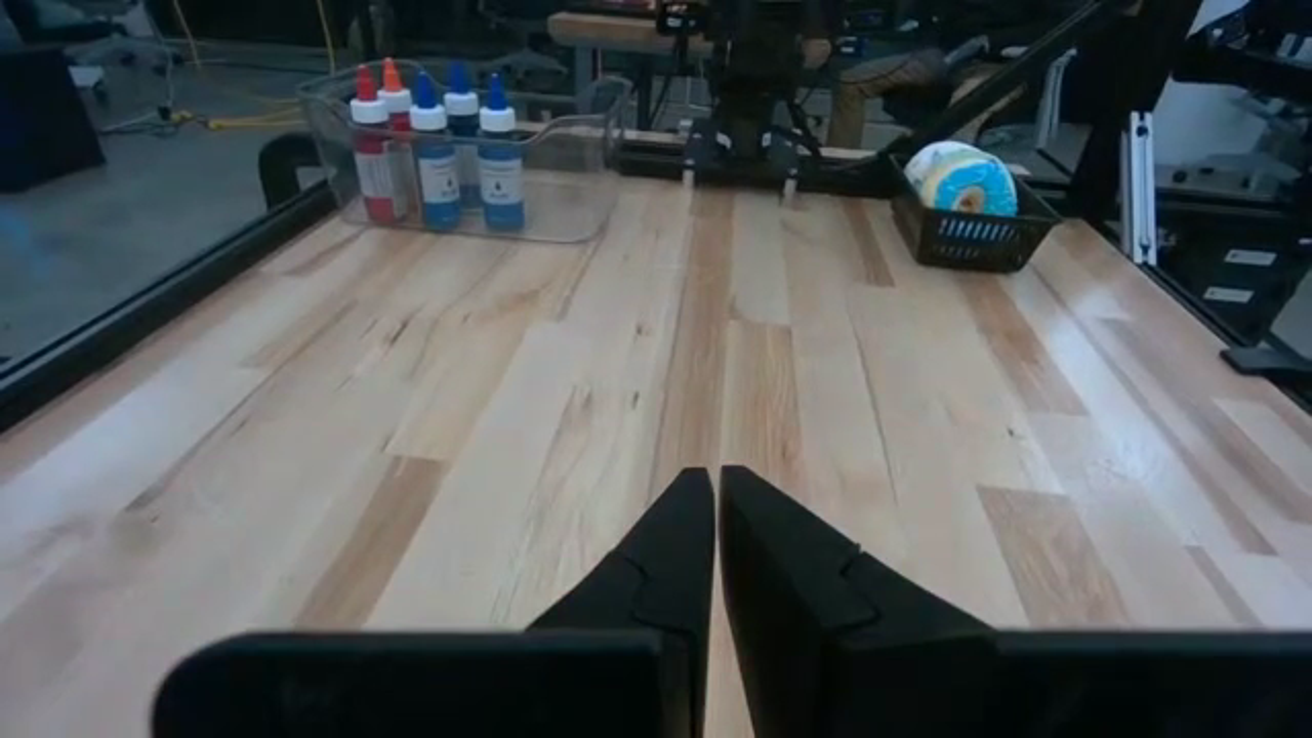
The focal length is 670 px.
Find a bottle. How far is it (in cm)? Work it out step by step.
Location: (499, 154)
Edge pixels: (496, 76), (503, 230)
Size in the image = √((503 - 496)² + (230 - 76)²) = 154 px
True size ≈ 12.1 cm
Depth = focal length · true size / size in the image = 670 · 12.1 / 154 = 52.6 cm
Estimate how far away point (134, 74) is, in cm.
462.1
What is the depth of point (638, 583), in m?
0.07
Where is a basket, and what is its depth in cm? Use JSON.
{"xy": [972, 242], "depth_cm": 54.9}
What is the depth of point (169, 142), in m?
3.59
